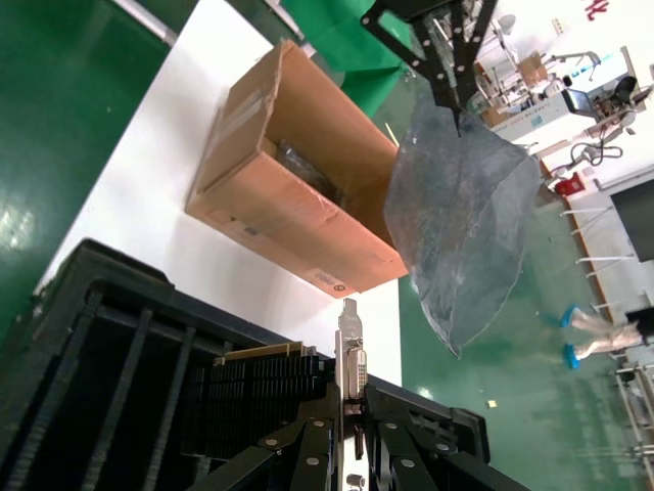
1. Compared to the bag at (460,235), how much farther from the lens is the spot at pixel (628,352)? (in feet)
17 feet
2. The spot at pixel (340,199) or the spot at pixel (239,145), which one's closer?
The spot at pixel (239,145)
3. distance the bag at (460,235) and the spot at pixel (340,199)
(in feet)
2 feet
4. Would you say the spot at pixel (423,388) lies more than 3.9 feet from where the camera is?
Yes
